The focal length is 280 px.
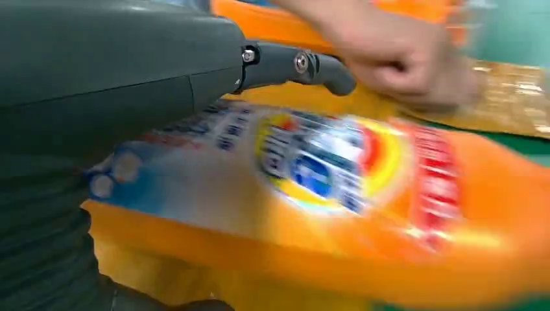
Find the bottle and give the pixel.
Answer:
(337, 169)

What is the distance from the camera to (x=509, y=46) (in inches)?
13.23

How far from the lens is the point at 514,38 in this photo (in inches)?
13.83
